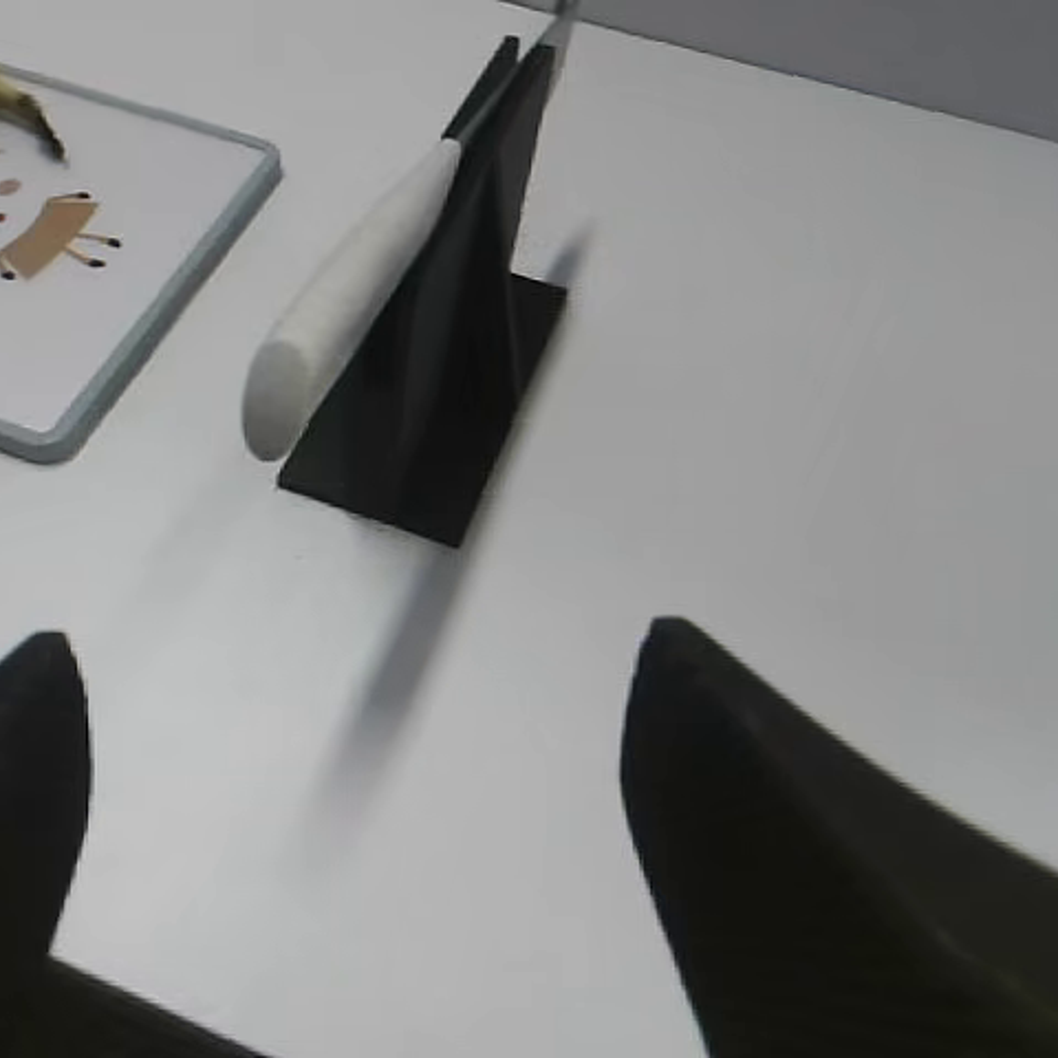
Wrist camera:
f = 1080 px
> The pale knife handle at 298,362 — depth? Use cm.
Maybe 27.6 cm.
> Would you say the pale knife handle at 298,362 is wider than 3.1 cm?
No.
